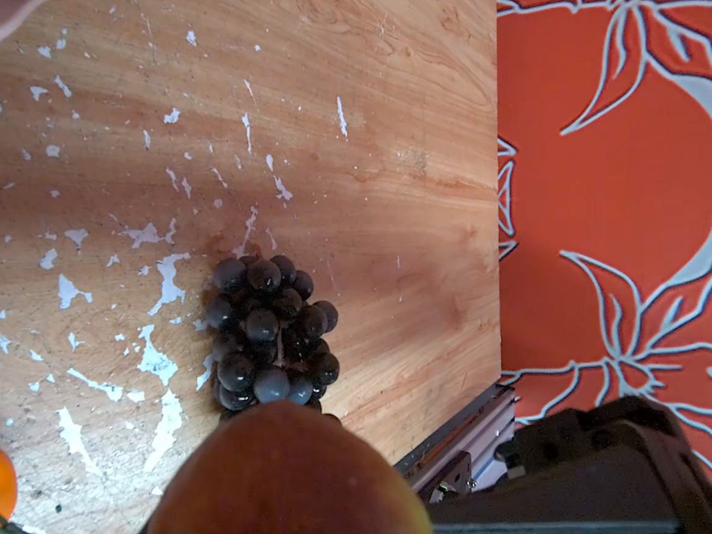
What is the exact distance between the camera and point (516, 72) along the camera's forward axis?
69.7cm

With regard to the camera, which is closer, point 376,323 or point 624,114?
point 376,323

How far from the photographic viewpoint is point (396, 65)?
1.316 feet

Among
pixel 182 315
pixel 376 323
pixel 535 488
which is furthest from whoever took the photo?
pixel 376 323

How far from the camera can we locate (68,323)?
16.3cm

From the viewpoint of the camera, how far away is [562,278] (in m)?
0.68

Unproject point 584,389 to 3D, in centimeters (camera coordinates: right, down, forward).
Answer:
(32.5, 17.0, 67.6)

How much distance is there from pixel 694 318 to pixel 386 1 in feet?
1.74

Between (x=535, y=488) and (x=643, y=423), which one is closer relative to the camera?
(x=535, y=488)

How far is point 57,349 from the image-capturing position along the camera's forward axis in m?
0.16

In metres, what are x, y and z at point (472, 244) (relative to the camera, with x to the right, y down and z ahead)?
(0.141, -0.026, 0.569)

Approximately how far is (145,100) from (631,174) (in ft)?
2.09

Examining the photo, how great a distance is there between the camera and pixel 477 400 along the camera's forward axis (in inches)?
23.78

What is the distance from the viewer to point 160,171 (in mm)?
201

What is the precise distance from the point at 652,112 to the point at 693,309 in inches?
9.43

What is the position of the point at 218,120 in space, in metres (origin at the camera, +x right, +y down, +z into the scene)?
(-0.081, -0.080, 0.232)

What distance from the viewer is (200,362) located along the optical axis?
0.22 metres

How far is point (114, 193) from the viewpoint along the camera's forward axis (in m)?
0.18

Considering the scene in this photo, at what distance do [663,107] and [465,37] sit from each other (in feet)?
0.89

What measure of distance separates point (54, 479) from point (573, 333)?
0.69 m

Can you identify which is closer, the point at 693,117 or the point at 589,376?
the point at 693,117

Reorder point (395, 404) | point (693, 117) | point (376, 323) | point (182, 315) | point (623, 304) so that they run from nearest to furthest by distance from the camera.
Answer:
point (182, 315) → point (376, 323) → point (395, 404) → point (693, 117) → point (623, 304)

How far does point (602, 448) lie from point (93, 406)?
20.8 centimetres
